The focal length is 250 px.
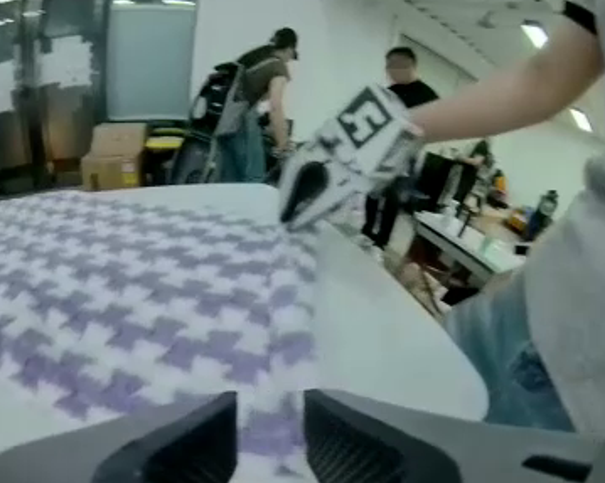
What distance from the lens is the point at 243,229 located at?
1.198ft

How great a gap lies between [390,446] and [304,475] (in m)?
0.100

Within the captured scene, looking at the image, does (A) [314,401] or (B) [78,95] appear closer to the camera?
(A) [314,401]

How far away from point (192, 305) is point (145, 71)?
10.735ft

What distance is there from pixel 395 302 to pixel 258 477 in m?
0.231

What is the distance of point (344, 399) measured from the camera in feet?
0.309

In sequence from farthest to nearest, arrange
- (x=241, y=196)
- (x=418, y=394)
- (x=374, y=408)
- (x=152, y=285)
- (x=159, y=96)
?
(x=159, y=96) → (x=241, y=196) → (x=152, y=285) → (x=418, y=394) → (x=374, y=408)

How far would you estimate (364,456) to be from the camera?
0.218ft

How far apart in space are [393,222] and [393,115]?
2.259 m

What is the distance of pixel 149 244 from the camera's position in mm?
287

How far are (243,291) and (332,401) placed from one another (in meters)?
0.171

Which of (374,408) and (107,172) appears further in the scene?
(107,172)

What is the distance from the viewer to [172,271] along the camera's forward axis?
0.817 ft

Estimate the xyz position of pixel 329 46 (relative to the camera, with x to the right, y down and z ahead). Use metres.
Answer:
(0.374, -2.386, 2.752)

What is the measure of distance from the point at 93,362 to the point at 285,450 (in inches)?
5.95

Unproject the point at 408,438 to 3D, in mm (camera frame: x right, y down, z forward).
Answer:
(33, 57, 61)

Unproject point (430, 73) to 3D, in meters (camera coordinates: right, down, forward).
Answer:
(1.884, -2.450, 3.236)

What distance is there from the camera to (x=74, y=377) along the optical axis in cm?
12.3

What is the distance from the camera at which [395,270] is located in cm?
197.3

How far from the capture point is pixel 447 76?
10.967ft

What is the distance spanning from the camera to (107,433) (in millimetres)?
51

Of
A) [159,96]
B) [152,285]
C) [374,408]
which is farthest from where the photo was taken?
[159,96]

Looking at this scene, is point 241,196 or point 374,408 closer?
point 374,408
